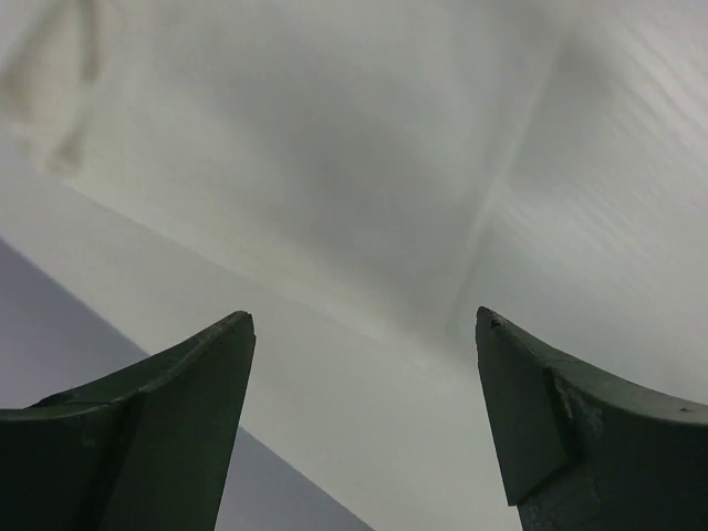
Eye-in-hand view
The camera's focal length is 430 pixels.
Please report the distance between the lens and point <626, 236>. [millimeters] A rough figure will do. Answer: 173
Give the 3D distance separating point <301, 175> and point <303, 64>. [millimeters] A rough figure will do. Answer: 51
Depth reading at point <25, 392> in millimeters? A rough figure will do. Answer: 347
Checking: how far is point <301, 175> from my camera right now in millimeters? A rough figure will do. Answer: 214
For point <414, 416> and point <252, 185>, whose distance to the camera is larger? Answer: point <414, 416>
Tell me whether point <151, 68> is closer to the camera than point <303, 64>. Answer: No.
How far does point <252, 185> sit from point <414, 416> in millimeters? A rough figure will do. Answer: 171
